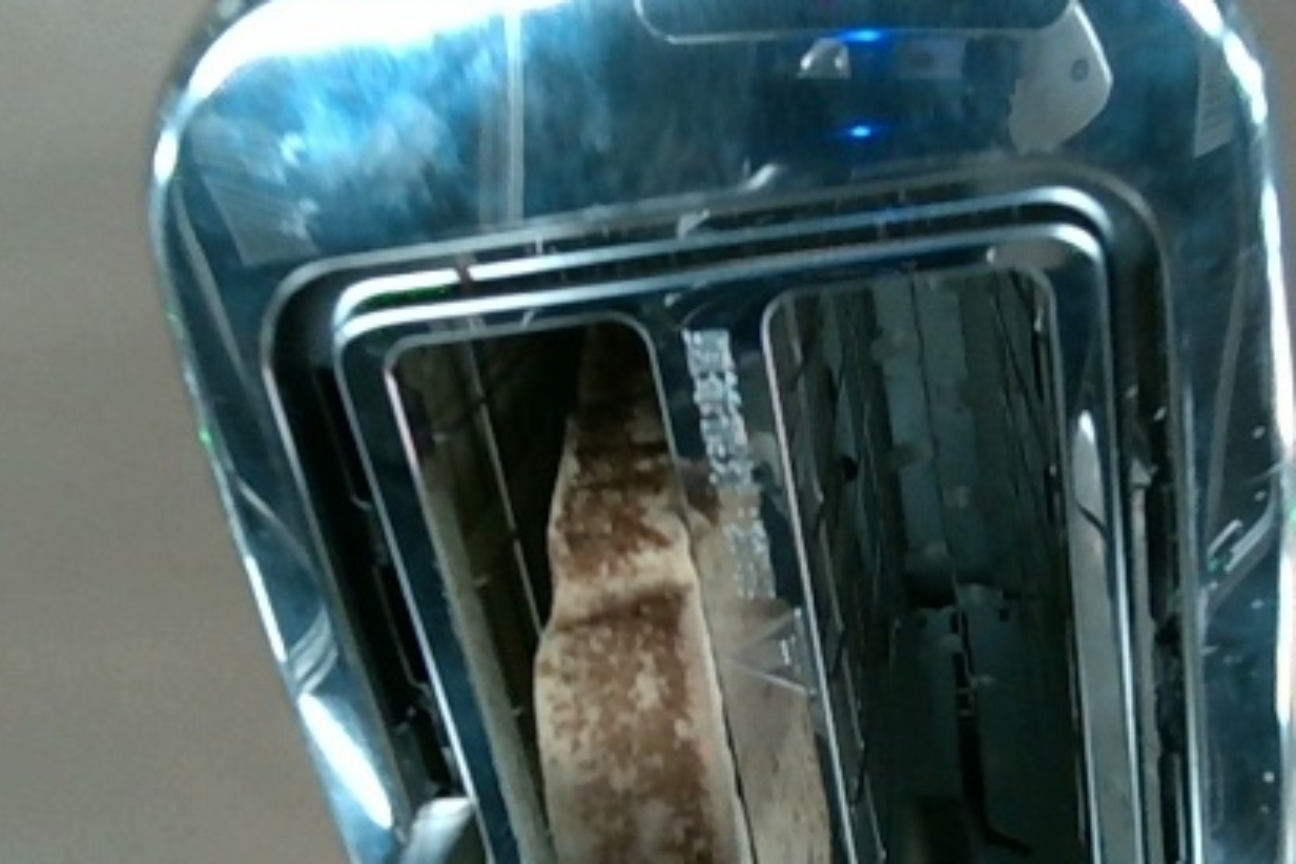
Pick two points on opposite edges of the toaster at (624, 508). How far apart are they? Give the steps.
Actual size ≈ 15.1 cm
Opposite edges: (256, 601), (1287, 343)
Apparent size = √((1287 − 256)² + (601 − 343)²) = 1063 px
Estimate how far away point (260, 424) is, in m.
0.171
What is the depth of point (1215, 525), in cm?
16.4
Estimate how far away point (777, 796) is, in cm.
18.4
